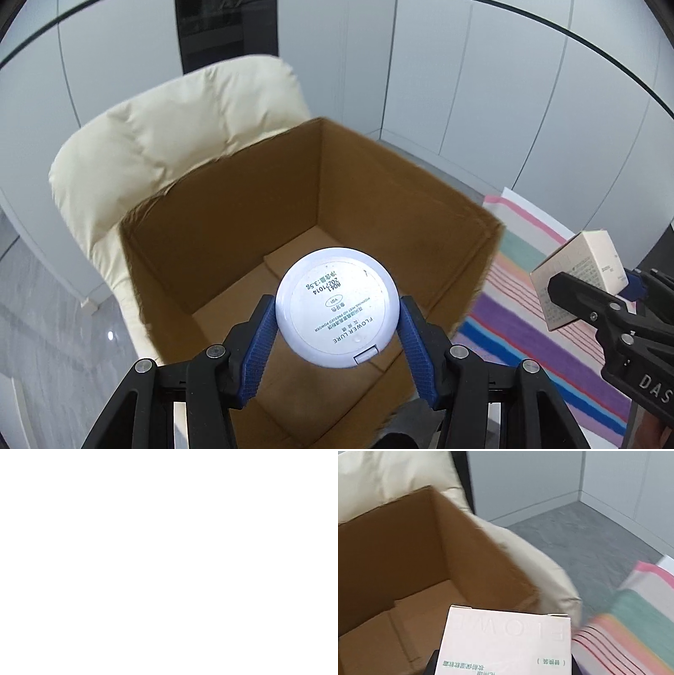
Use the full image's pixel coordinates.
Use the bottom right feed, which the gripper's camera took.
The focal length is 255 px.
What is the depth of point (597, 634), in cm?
38.0
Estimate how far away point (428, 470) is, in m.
0.495
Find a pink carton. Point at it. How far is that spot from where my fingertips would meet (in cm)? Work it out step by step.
Where the fingertips would meet: at (501, 660), depth ≈ 12.9 cm
Pink carton: at (503, 662), depth ≈ 9.3 cm
Forward = object depth - fingertip depth = 9.3 - 12.9 = -3.6 cm
Right of the fingertips ≈ 0.0 cm
Down from the fingertips ≈ -1.0 cm
Distance = √(forward² + right² + down²) = √((-3.6)² + 0.0² + (-1.0)²) = 3.7 cm
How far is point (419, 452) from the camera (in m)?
0.481
